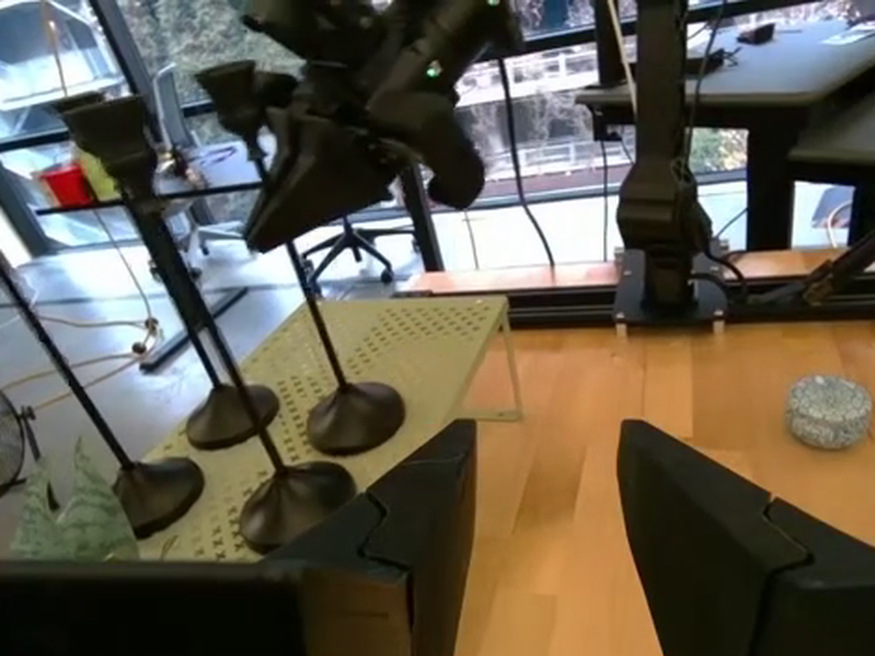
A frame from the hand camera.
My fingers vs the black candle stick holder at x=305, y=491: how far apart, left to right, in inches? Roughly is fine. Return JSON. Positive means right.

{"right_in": -5}

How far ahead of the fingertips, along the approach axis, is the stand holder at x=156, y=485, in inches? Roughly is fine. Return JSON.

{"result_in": 9}

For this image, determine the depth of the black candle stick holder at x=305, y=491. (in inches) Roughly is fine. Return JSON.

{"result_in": 14}

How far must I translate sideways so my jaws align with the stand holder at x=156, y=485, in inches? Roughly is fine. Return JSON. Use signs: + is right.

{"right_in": -9}

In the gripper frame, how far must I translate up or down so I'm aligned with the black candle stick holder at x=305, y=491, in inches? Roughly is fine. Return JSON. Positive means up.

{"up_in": -6}

